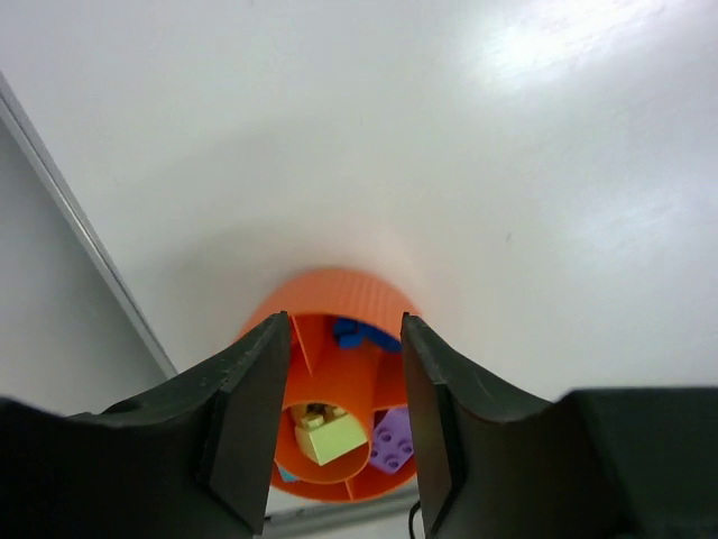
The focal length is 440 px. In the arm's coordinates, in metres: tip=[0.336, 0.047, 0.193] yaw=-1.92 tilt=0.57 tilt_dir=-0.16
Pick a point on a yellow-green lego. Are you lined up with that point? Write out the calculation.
Yellow-green lego: pixel (328, 432)
Spot straight below the gripper: (383, 220)
Gap right in the picture ≈ -0.021 m
Gap up in the picture ≈ -0.097 m
Picture right, in the arm's axes = (cos(yaw), sin(yaw)) = (cos(-1.92), sin(-1.92)) = (-0.342, -0.940)
Picture up, in the arm's axes = (-sin(yaw), cos(yaw)) = (0.940, -0.342)
Move = gap right × picture right + gap up × picture up = -0.021 × (-0.342, -0.940) + (-0.097) × (0.940, -0.342) = (-0.084, 0.053) m
New position = tip + move = (0.336, 0.047) + (-0.084, 0.053) = (0.252, 0.100) m
Length of the move = √((-0.084)² + 0.053²) = 0.099 m
Lined up (within 0.02 m)? 0.099 ≥ 0.02, so no
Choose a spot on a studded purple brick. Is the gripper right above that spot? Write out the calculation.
Studded purple brick: pixel (393, 448)
Spot straight below the gripper: (383, 220)
Gap right in the picture ≈ 0.014 m
Gap up in the picture ≈ -0.133 m
Picture right, in the arm's axes = (cos(yaw), sin(yaw)) = (cos(-1.92), sin(-1.92)) = (-0.342, -0.940)
Picture up, in the arm's axes = (-sin(yaw), cos(yaw)) = (0.940, -0.342)
Move = gap right × picture right + gap up × picture up = 0.014 × (-0.342, -0.940) + (-0.133) × (0.940, -0.342) = (-0.130, 0.032) m
New position = tip + move = (0.336, 0.047) + (-0.130, 0.032) = (0.206, 0.079) m
Length of the move = √((-0.130)² + 0.032²) = 0.134 m
Lined up (within 0.02 m)? 0.134 ≥ 0.02, so no
